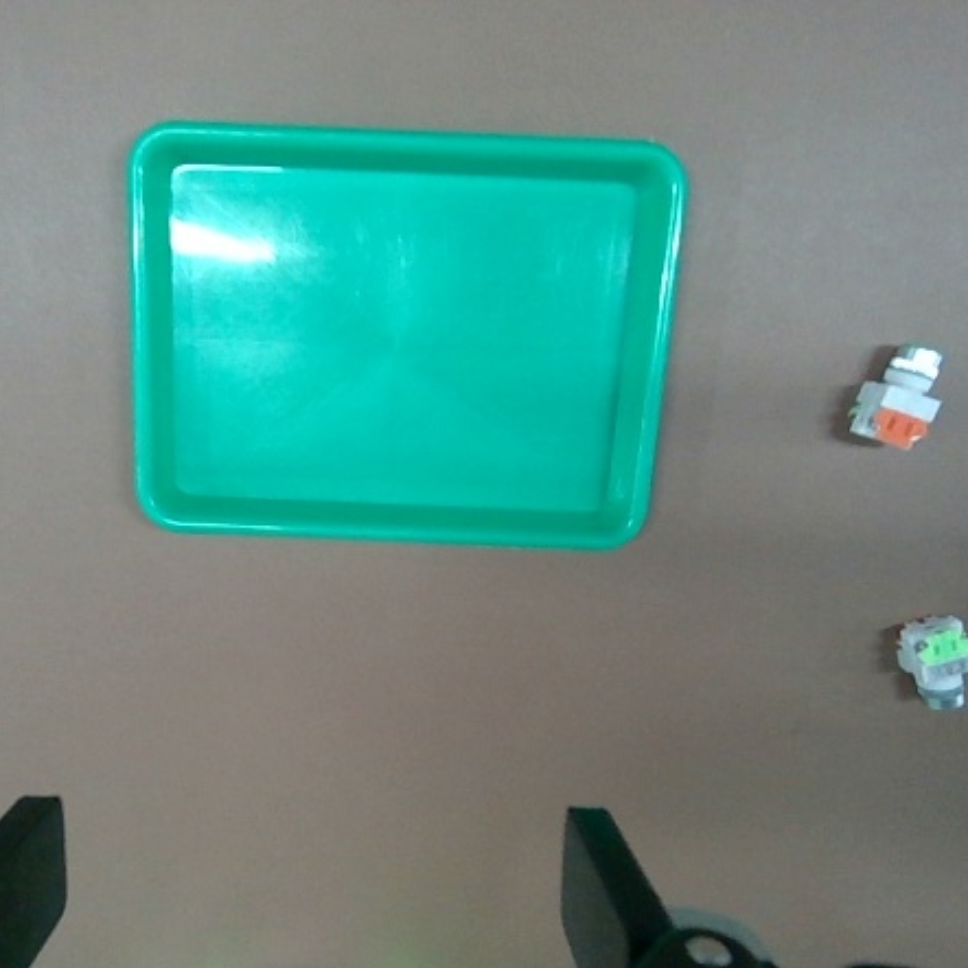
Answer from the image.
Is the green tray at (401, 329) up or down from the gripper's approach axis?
up
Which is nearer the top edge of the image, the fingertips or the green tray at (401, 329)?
the green tray at (401, 329)
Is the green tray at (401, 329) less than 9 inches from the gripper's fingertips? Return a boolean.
false
